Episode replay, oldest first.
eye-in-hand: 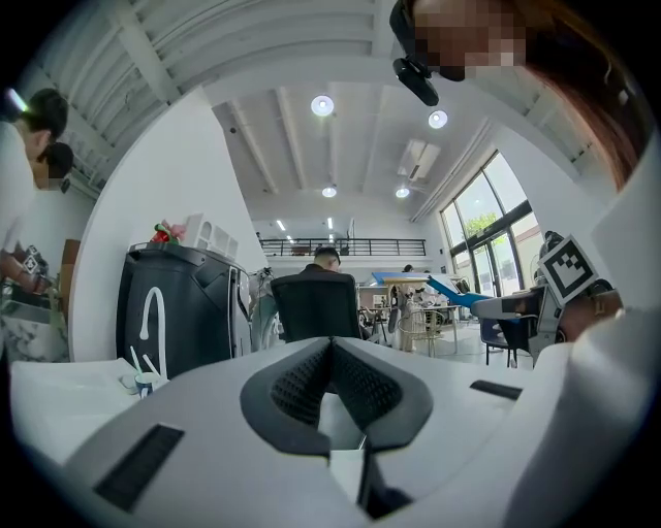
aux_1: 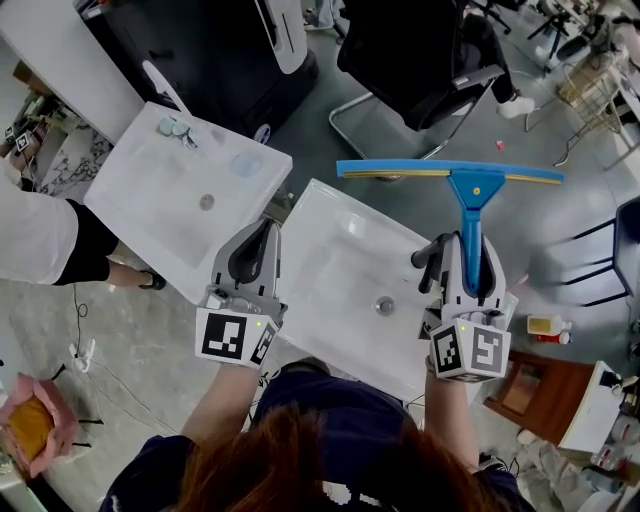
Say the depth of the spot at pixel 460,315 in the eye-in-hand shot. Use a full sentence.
The estimated depth of the spot at pixel 460,315 in the eye-in-hand shot from the camera is 4.85 metres.
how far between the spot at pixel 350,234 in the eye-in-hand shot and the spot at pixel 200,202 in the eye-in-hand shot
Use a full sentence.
The 3D distance between the spot at pixel 350,234 in the eye-in-hand shot and the spot at pixel 200,202 in the eye-in-hand shot comes to 6.12 metres.
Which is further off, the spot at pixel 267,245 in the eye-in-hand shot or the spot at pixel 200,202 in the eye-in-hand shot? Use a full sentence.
Out of the spot at pixel 267,245 in the eye-in-hand shot and the spot at pixel 200,202 in the eye-in-hand shot, the one further from the camera is the spot at pixel 267,245 in the eye-in-hand shot.
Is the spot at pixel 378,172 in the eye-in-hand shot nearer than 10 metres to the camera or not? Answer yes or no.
yes
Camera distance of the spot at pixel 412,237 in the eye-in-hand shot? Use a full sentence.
The spot at pixel 412,237 in the eye-in-hand shot sits 6.79 metres from the camera.
